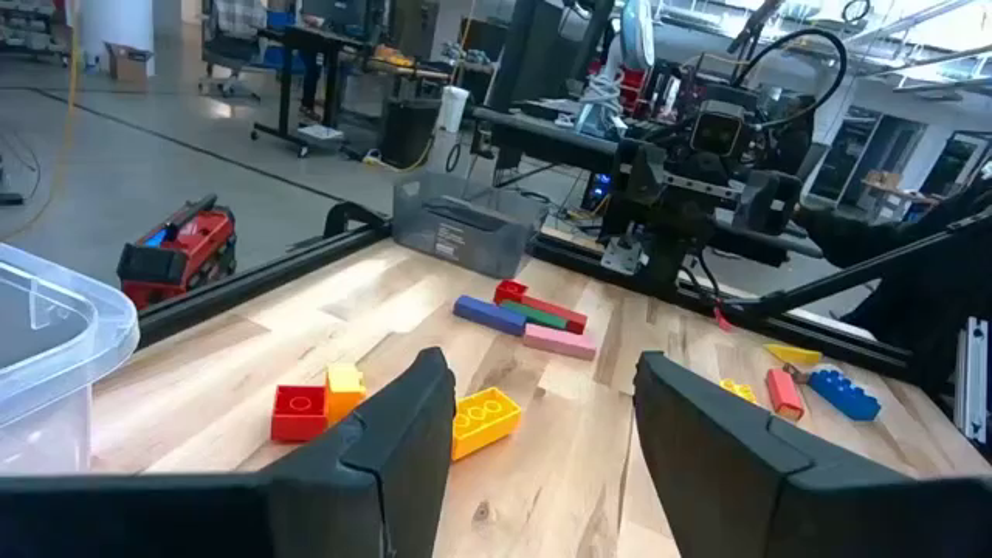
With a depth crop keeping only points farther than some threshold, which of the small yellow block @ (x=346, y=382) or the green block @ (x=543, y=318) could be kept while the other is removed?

the green block

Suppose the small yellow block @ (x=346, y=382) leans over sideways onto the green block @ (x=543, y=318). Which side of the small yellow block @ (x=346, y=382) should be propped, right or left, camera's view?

right

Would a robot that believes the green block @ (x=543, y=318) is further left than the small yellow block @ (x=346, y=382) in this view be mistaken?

yes

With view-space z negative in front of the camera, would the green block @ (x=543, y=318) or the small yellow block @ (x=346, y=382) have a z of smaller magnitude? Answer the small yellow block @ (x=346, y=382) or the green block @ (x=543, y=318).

the small yellow block

